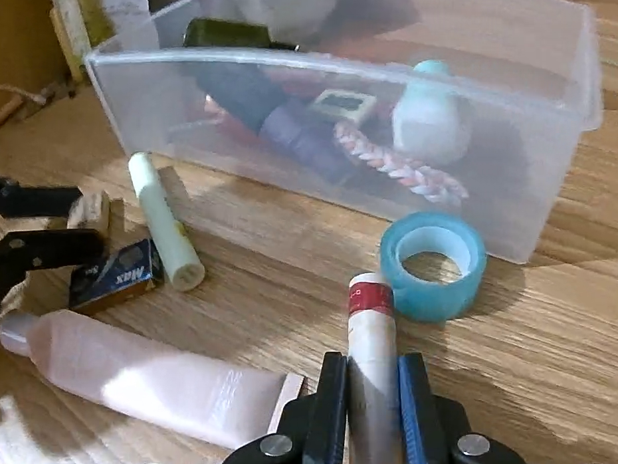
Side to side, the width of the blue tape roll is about 37 mm.
